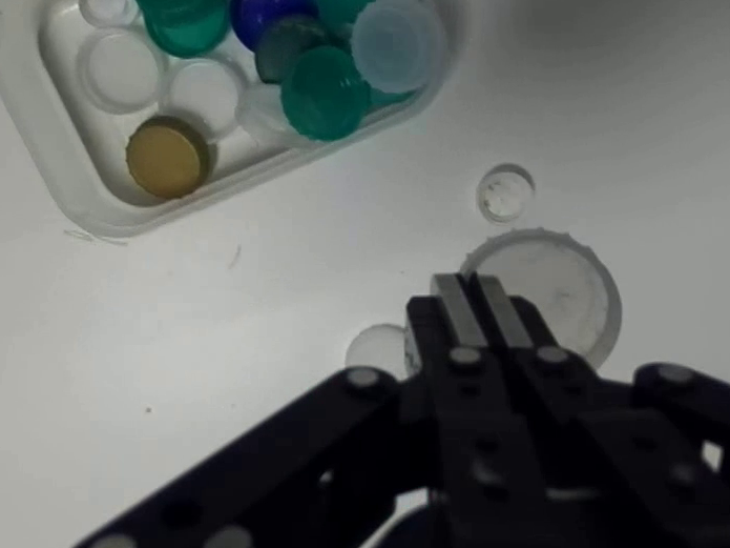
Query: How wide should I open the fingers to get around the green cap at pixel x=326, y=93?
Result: Close to 3.7 centimetres.
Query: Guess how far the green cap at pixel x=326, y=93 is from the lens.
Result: I'd say 31.4 centimetres.
